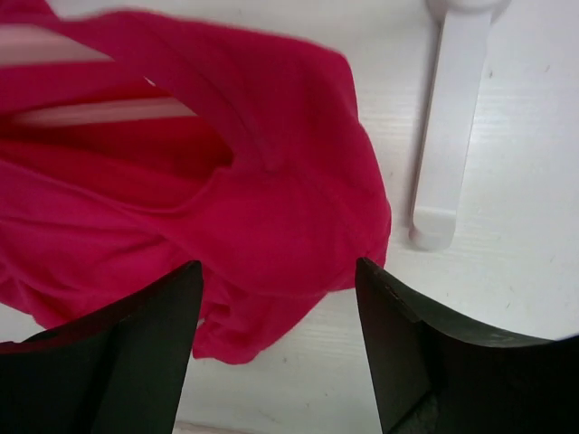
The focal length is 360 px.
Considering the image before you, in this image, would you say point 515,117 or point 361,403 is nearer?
point 515,117

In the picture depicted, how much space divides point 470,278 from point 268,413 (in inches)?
7.79

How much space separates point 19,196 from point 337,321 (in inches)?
10.49

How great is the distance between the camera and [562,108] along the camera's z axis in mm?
252

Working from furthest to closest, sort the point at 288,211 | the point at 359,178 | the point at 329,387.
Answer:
the point at 329,387 > the point at 288,211 > the point at 359,178

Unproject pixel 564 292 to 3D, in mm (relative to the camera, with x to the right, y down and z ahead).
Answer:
(201, 54, 259)

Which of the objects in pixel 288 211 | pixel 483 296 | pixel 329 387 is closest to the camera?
pixel 288 211

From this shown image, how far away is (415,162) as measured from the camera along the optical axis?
268 millimetres

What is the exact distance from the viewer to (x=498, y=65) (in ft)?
0.838

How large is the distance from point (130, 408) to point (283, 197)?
0.174m

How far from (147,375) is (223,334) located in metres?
0.194

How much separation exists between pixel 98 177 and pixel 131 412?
226 mm

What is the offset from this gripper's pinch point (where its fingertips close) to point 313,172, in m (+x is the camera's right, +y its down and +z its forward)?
(0.019, -0.049, 0.080)

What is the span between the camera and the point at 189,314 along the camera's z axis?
12.8 centimetres

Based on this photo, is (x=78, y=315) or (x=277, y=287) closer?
(x=277, y=287)

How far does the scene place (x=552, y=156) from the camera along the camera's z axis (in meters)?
0.255

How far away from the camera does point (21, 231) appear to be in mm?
283

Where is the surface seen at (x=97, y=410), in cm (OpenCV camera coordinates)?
(-3.8, 3.8, 7.0)

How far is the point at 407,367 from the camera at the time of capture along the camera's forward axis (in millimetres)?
82

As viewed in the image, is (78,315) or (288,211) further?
(78,315)

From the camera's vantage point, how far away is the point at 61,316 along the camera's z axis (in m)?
0.291

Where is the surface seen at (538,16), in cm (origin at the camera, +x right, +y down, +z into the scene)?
(17.5, -14.3, 25.0)

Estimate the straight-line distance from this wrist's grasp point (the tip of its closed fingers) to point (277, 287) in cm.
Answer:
11.0

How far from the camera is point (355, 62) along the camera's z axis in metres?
0.271

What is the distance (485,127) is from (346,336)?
0.623 ft

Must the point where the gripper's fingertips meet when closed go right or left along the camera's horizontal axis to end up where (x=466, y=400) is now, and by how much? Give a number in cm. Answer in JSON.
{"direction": "right", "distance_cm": 3.4}

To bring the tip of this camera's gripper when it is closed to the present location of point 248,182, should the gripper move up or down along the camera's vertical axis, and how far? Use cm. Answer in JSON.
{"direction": "up", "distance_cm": 4.4}
